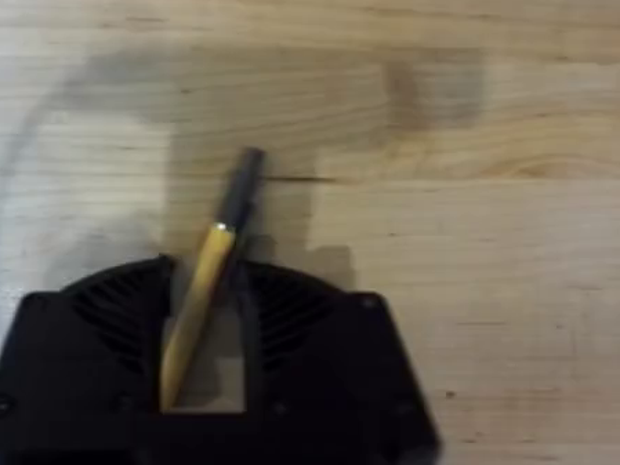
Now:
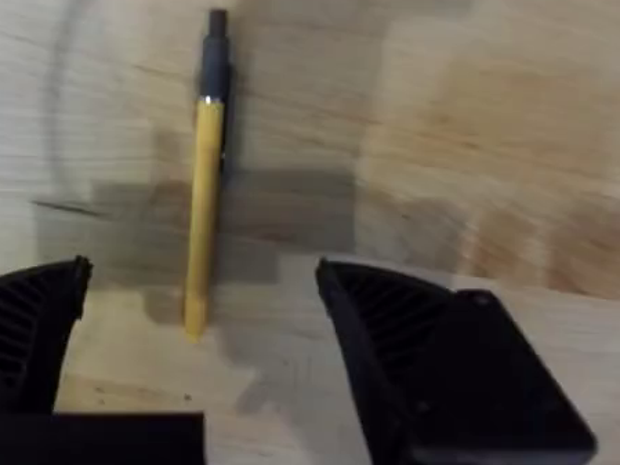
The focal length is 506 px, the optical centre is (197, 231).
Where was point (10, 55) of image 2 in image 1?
[233, 21]
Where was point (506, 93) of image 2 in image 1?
out of view
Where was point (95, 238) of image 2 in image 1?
[333, 208]
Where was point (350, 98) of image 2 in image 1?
[584, 8]
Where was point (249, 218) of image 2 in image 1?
[497, 156]
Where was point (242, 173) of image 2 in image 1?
[484, 106]
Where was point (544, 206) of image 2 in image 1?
out of view
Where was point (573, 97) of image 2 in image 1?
out of view
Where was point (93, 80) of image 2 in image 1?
[320, 33]
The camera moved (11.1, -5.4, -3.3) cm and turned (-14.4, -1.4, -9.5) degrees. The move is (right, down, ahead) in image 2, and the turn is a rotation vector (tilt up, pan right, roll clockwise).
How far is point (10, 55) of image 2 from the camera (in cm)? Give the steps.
Match in image 1: (233, 21)
Lens distortion: small
Without the rotation = (233, 21) rotated by (14.4, 1.4, 9.5) degrees = (303, -138)
Shift in x = 303 − 10 = 293 px
Pixels from centre = 303 − 197 = 106 px
Depth = (focal length × move right − pixels from centre × move ahead) / shift = (506 × 11.1 − 106 × (-3.3)) / 293 = (5616.6 − (-349.8)) / 293 = 5966.4 / 293 = 20.4 cm
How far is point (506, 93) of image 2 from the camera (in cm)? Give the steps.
Match in image 1: out of view, so can't triangulate
Depth by eye ≈ 19.8 cm
